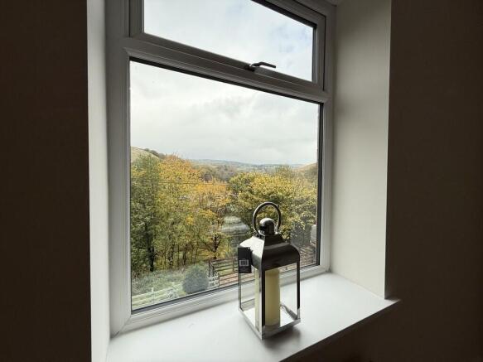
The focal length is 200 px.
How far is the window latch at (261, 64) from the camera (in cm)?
95.1
